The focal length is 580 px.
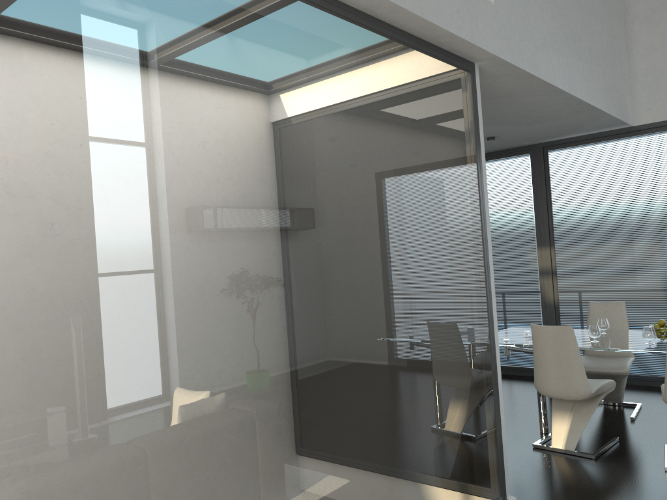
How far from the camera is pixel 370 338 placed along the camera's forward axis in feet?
8.43

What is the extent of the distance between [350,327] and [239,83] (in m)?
1.09

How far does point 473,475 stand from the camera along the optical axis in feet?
10.6

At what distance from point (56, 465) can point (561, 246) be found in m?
6.03

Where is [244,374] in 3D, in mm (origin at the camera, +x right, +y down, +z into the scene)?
(-308, 432, 2001)

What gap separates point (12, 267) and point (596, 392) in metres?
4.06

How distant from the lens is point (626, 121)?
580 centimetres

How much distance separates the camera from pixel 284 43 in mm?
2255

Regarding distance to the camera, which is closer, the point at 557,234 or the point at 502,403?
the point at 502,403

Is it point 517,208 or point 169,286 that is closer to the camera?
point 169,286

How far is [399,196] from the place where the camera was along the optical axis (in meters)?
2.82

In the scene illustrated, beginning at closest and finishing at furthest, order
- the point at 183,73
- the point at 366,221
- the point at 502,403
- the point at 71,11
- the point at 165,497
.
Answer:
the point at 71,11, the point at 165,497, the point at 183,73, the point at 366,221, the point at 502,403

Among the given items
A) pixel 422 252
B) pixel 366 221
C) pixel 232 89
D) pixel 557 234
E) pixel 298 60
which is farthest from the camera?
pixel 557 234

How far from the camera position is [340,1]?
8.35 ft

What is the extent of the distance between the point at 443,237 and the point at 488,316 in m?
0.68

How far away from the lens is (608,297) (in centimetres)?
621

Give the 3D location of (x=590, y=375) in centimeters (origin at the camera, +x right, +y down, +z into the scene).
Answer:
(227, 111, 511)

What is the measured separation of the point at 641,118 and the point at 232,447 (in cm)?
569

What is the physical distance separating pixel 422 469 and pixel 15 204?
2196 mm

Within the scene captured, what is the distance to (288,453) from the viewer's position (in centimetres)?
214

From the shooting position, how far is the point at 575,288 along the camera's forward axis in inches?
254

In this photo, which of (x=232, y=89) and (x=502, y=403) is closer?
(x=232, y=89)

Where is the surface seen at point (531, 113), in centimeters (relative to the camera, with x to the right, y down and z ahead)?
(174, -119, 506)
